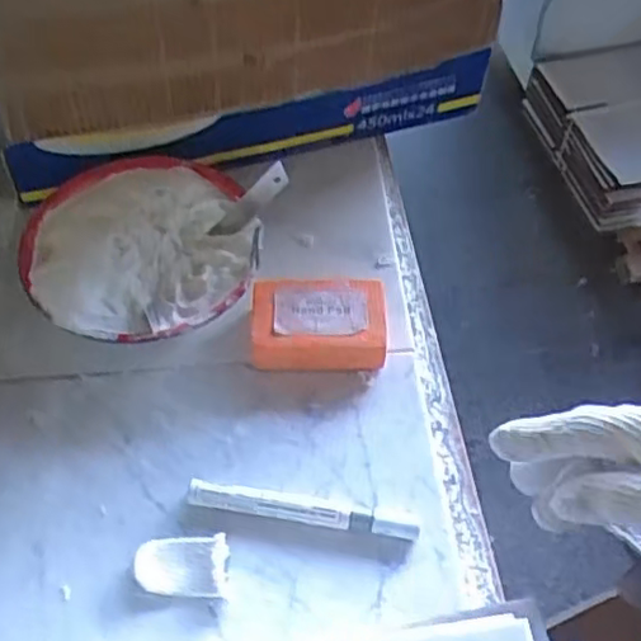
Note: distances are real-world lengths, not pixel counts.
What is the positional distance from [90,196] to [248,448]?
23.1 cm

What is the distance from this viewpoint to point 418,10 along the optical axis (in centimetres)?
62.8

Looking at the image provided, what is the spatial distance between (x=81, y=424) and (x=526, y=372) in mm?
1142

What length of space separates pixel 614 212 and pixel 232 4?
3.882 feet

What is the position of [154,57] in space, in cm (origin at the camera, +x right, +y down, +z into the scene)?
(-11.9, -18.8, 55.8)

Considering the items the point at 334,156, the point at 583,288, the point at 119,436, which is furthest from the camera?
the point at 583,288

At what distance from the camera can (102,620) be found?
45.1cm

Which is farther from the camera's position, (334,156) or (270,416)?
(334,156)

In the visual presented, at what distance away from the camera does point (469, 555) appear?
0.487 metres

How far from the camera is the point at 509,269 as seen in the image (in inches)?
64.46

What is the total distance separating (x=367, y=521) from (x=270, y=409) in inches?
4.16

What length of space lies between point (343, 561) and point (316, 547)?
1.8cm

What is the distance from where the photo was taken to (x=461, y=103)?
2.309 feet

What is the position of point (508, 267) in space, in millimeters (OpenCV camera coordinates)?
(395, -112, 1639)

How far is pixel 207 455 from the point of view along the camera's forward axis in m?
0.513

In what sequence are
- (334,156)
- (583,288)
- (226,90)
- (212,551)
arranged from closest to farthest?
(212,551), (226,90), (334,156), (583,288)

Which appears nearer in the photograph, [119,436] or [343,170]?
[119,436]

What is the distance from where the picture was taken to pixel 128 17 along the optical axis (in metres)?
0.536

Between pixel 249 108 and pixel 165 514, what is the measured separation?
1.077ft

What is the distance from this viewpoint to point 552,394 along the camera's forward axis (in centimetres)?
150.0

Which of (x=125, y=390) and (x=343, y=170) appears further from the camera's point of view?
(x=343, y=170)

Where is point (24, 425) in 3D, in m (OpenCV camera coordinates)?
(-0.200, 0.071, 0.528)

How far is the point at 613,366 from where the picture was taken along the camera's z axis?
4.946 feet
